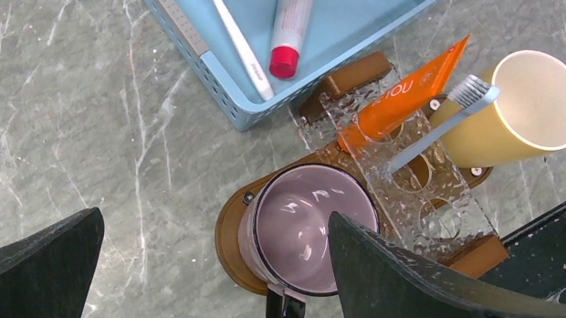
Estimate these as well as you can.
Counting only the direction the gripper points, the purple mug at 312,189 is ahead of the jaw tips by 4.2 inches.
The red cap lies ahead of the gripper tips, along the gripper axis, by 9.6 inches.
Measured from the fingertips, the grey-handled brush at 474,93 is 5.8 inches away.
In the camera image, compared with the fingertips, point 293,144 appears higher.
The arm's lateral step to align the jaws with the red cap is 2.2 inches to the right.
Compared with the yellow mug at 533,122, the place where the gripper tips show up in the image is lower.
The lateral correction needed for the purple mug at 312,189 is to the right.
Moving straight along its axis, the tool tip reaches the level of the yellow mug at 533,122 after 6.3 inches.
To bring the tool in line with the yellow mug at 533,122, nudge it right.
